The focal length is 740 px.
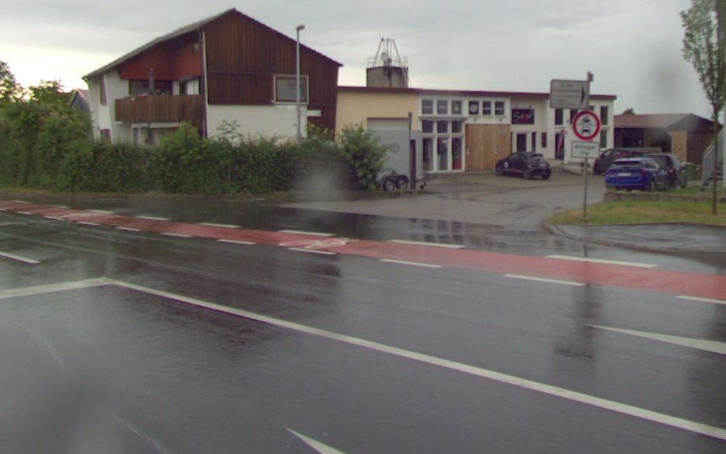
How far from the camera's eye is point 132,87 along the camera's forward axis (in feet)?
155

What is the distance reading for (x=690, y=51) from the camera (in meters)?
16.1

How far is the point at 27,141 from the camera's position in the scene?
1208 inches

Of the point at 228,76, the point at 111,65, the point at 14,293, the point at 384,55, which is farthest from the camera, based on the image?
the point at 384,55

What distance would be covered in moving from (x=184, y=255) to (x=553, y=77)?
1676 cm

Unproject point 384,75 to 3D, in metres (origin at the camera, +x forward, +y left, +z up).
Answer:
(69.13, -2.09, 13.97)

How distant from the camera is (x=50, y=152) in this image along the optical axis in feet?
93.3

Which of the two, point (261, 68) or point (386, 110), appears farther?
point (386, 110)

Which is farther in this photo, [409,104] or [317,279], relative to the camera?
[409,104]

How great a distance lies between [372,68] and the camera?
69.8 m

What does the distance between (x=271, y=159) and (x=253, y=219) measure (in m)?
2.19

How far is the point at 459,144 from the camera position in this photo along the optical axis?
44688 mm

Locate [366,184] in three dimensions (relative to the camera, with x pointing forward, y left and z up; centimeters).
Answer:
(2815, -13, 157)

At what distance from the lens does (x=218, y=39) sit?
118 ft

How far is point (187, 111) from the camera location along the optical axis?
1457 inches

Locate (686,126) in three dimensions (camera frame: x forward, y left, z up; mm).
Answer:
(54250, -24342, 7323)

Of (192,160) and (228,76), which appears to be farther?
(228,76)

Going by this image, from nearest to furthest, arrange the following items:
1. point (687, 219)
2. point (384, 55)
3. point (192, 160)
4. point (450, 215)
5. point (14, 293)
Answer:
1. point (687, 219)
2. point (450, 215)
3. point (192, 160)
4. point (14, 293)
5. point (384, 55)

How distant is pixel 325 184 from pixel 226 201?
3.71m

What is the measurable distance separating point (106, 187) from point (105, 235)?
5.48 ft

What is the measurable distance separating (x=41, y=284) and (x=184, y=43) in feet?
54.5

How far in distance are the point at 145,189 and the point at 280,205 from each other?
4.84 m

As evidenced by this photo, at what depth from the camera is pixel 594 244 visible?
11.5m
